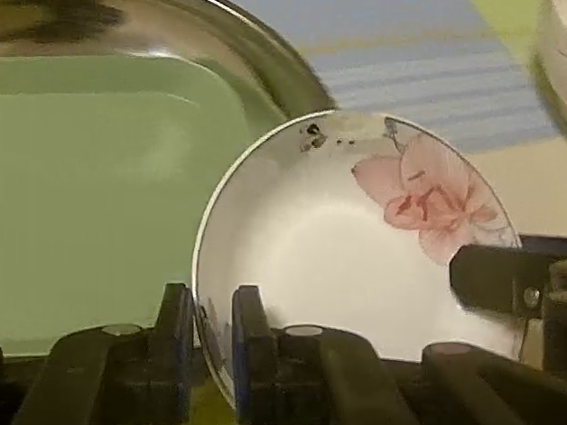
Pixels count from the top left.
Could you figure out which of the pink flower near (432,193) and the green plate near (60,180) is farther away?
green plate
How wide is the pink flower near (432,193) from the gripper's point of view? Answer in cm.
3
Give me the direct distance from the pink flower near (432,193) to the steel bowl near (70,5). Answer in cm.
19
How far back from the lens is the steel bowl near (70,5)? Answer in cm.
31
